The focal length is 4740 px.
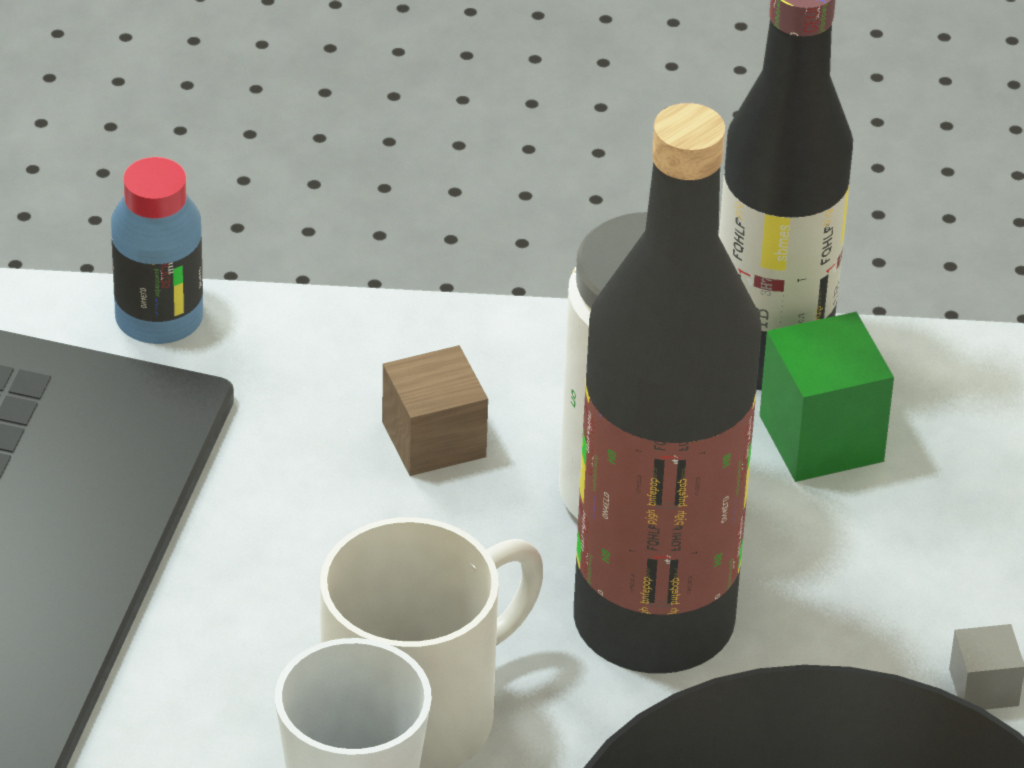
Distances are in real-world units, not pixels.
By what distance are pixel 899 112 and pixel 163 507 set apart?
1481mm

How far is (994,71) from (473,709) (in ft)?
5.345

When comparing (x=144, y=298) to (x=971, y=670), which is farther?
(x=144, y=298)

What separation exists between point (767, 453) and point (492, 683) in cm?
22.8

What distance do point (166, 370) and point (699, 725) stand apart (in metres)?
0.349

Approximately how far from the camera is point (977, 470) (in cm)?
228.9

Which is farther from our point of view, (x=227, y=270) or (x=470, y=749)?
(x=227, y=270)

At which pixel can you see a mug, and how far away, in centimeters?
(437, 606), 216.6 centimeters

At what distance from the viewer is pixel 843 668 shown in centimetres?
213.2

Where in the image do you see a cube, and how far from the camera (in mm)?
[987, 666], 2160 mm

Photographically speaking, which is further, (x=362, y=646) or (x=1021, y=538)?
(x=1021, y=538)

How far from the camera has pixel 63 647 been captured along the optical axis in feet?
7.128

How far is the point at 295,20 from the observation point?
3.679m

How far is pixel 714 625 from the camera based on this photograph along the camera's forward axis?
85.83 inches

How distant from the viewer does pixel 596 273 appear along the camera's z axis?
215.7 cm

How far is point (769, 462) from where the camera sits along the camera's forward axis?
7.510 ft

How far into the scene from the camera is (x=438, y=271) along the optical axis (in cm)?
347.8

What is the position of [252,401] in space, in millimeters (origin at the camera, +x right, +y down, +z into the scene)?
(-126, 9, 2309)

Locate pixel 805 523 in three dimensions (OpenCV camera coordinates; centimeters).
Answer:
(14.0, 6.6, 226.0)
